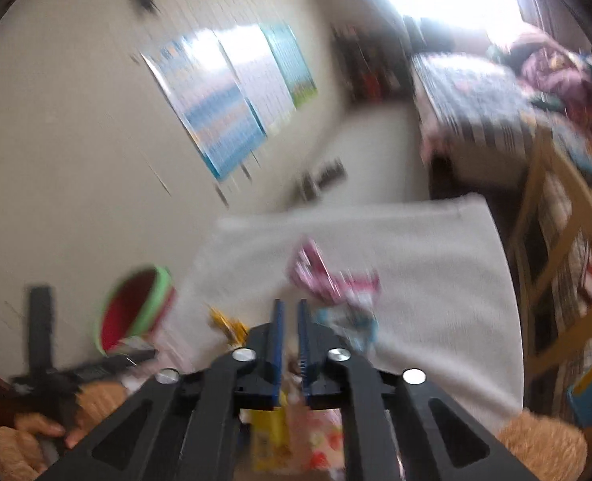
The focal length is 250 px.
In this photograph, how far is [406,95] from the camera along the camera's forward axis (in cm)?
198.9

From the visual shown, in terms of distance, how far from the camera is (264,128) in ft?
3.600

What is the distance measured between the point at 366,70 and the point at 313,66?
0.936 m

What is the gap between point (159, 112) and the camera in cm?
62.4

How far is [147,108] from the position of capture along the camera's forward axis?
0.582m

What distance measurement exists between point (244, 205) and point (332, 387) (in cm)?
100.0

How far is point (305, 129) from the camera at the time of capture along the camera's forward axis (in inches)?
56.48

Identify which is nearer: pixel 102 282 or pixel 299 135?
pixel 102 282

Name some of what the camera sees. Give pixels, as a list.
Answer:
- bin (135, 318)

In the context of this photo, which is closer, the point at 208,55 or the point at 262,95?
the point at 208,55

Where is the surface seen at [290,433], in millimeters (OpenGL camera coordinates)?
(-4, -165, -162)

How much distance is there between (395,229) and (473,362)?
222 millimetres

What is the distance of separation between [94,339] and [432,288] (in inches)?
31.78

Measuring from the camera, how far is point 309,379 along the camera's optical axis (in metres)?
0.075

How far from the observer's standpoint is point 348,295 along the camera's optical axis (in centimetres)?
26.8

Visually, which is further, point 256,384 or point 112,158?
point 112,158

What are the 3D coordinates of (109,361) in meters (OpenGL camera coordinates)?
(-0.154, -0.099, -0.140)

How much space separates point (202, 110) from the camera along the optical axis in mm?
774
